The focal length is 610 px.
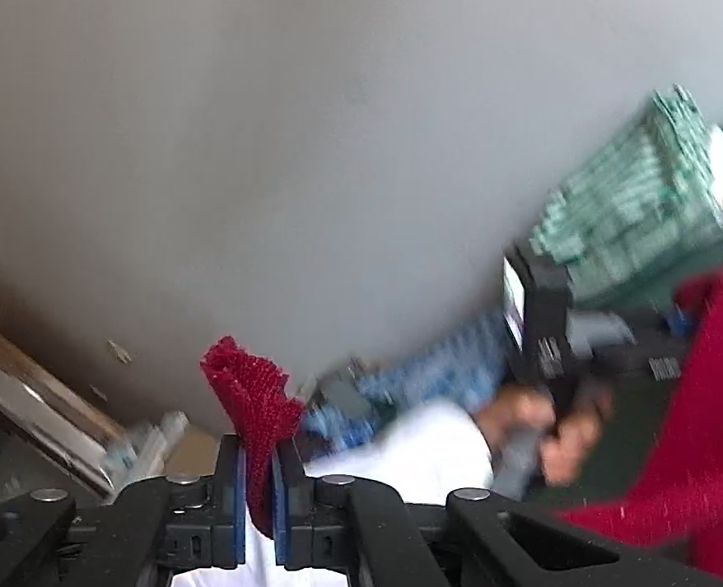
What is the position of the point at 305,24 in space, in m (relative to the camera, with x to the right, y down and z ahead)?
(-0.057, -0.313, 0.661)

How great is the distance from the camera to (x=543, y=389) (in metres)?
0.403

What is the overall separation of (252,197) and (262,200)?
18mm

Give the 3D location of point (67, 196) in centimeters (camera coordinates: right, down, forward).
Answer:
(-61.0, -20.7, 116.2)

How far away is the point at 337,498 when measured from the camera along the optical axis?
93 millimetres

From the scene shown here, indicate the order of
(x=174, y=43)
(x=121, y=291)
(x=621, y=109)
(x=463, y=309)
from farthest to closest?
(x=121, y=291), (x=463, y=309), (x=174, y=43), (x=621, y=109)

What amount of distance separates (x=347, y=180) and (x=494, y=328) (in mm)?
284

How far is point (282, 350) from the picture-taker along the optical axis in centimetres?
127.1

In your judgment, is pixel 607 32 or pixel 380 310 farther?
pixel 380 310

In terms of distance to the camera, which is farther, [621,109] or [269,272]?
[269,272]

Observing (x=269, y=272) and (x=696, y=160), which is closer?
(x=696, y=160)

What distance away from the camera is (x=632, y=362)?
15.06 inches

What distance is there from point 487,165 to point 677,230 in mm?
302

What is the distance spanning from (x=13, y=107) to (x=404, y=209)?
783 mm

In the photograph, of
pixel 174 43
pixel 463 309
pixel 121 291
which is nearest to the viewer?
pixel 174 43

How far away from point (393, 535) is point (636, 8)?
1.901 ft

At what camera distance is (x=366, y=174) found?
2.666 ft

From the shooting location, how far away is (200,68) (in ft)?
2.528

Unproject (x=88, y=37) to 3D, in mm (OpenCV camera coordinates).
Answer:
(-396, -390, 793)

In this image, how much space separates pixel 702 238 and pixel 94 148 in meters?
0.963

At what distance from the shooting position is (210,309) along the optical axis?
1.267 meters

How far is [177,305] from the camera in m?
1.323

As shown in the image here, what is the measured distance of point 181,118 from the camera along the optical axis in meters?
0.863
